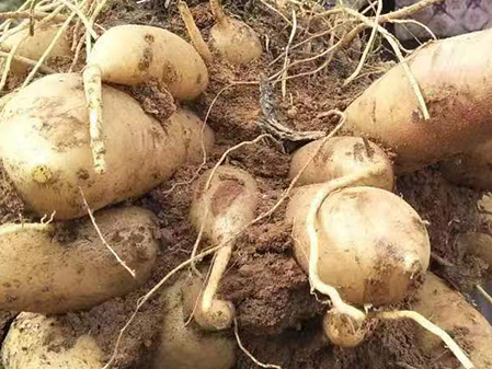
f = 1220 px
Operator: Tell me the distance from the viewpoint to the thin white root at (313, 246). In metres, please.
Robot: Roughly 0.707m
